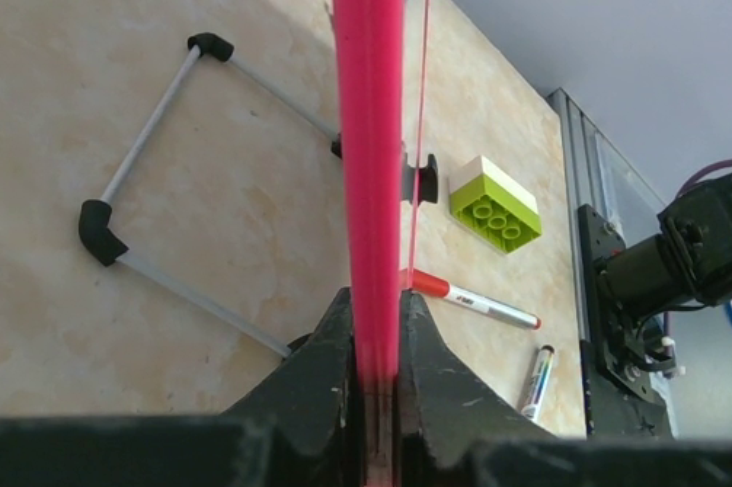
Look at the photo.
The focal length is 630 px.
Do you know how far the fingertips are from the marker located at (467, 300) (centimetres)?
24.7 centimetres.

